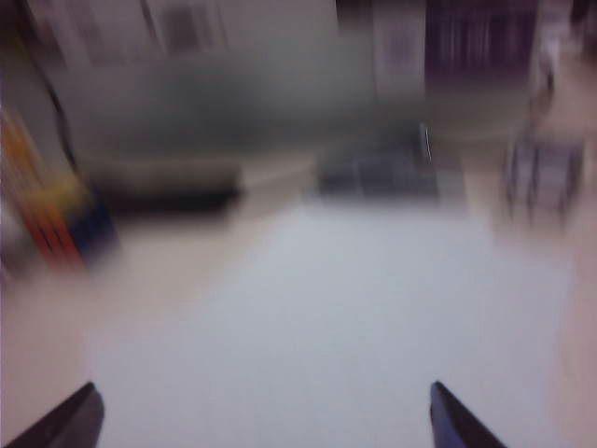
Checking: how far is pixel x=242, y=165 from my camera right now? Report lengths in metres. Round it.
approximately 0.63m
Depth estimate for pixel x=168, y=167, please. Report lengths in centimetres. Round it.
approximately 65cm
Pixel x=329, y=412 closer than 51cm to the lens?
yep
